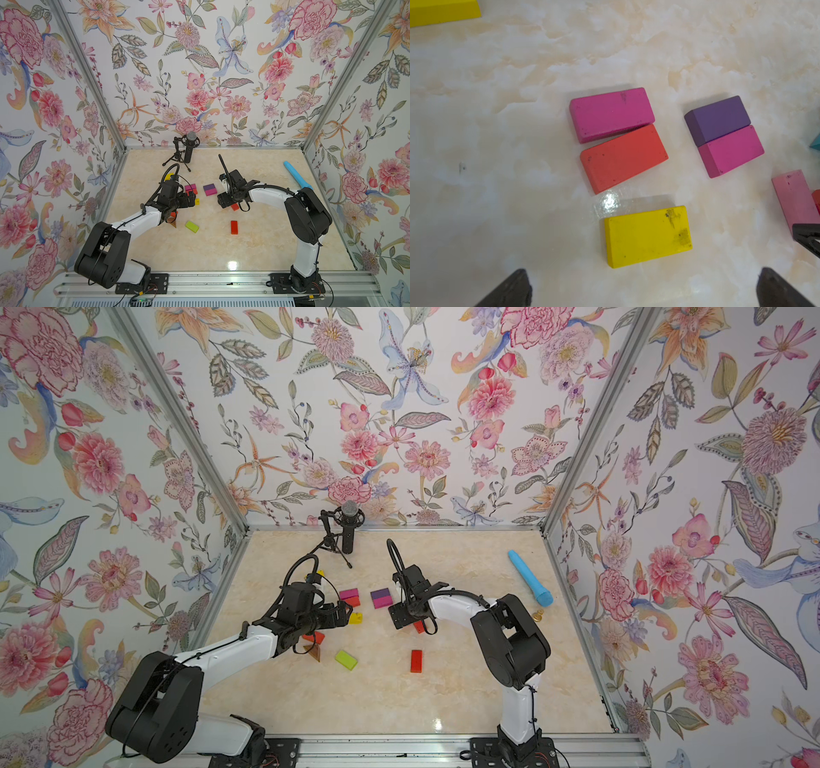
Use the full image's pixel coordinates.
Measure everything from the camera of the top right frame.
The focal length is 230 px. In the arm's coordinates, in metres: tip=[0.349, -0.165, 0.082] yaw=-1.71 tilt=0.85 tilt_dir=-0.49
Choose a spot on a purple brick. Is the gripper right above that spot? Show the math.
Purple brick: pixel (715, 120)
Spot straight below the gripper: (611, 264)
Gap right in the image: about 0.089 m
Gap up in the image: about 0.107 m
Image right, in the arm's axes = (cos(yaw), sin(yaw)) = (cos(-1.71), sin(-1.71)) = (-0.139, -0.990)
Image up, in the arm's axes = (-sin(yaw), cos(yaw)) = (0.990, -0.139)
Move = gap right * image right + gap up * image up = 0.089 * (-0.139, -0.990) + 0.107 * (0.990, -0.139) = (0.094, -0.103) m
Target = tip + move = (0.349, -0.165) + (0.094, -0.103) = (0.443, -0.268) m
Length of the move = sqrt(0.094^2 + (-0.103)^2) = 0.139 m
Lined up (within 0.02 m)? 0.139 >= 0.02, so no
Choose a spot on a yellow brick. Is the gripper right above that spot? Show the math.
Yellow brick: pixel (647, 236)
Spot straight below the gripper: (611, 264)
Gap right in the image: about 0.024 m
Gap up in the image: about 0.015 m
Image right, in the arm's axes = (cos(yaw), sin(yaw)) = (cos(-1.71), sin(-1.71)) = (-0.139, -0.990)
Image up, in the arm's axes = (-sin(yaw), cos(yaw)) = (0.990, -0.139)
Move = gap right * image right + gap up * image up = 0.024 * (-0.139, -0.990) + 0.015 * (0.990, -0.139) = (0.012, -0.026) m
Target = tip + move = (0.349, -0.165) + (0.012, -0.026) = (0.361, -0.191) m
Length of the move = sqrt(0.012^2 + (-0.026)^2) = 0.029 m
Lined up (within 0.02 m)? 0.029 >= 0.02, so no
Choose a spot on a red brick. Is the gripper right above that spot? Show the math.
Red brick: pixel (623, 156)
Spot straight below the gripper: (611, 264)
Gap right in the image: about 0.006 m
Gap up in the image: about 0.066 m
Image right, in the arm's axes = (cos(yaw), sin(yaw)) = (cos(-1.71), sin(-1.71)) = (-0.139, -0.990)
Image up, in the arm's axes = (-sin(yaw), cos(yaw)) = (0.990, -0.139)
Move = gap right * image right + gap up * image up = 0.006 * (-0.139, -0.990) + 0.066 * (0.990, -0.139) = (0.065, -0.015) m
Target = tip + move = (0.349, -0.165) + (0.065, -0.015) = (0.414, -0.180) m
Length of the move = sqrt(0.065^2 + (-0.015)^2) = 0.067 m
Lined up (within 0.02 m)? 0.067 >= 0.02, so no
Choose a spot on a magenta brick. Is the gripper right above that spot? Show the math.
Magenta brick: pixel (610, 114)
Spot straight below the gripper: (611, 264)
Gap right in the image: about -0.004 m
Gap up in the image: about 0.096 m
Image right, in the arm's axes = (cos(yaw), sin(yaw)) = (cos(-1.71), sin(-1.71)) = (-0.139, -0.990)
Image up, in the arm's axes = (-sin(yaw), cos(yaw)) = (0.990, -0.139)
Move = gap right * image right + gap up * image up = -0.004 * (-0.139, -0.990) + 0.096 * (0.990, -0.139) = (0.096, -0.009) m
Target = tip + move = (0.349, -0.165) + (0.096, -0.009) = (0.445, -0.174) m
Length of the move = sqrt(0.096^2 + (-0.009)^2) = 0.096 m
Lined up (within 0.02 m)? 0.096 >= 0.02, so no
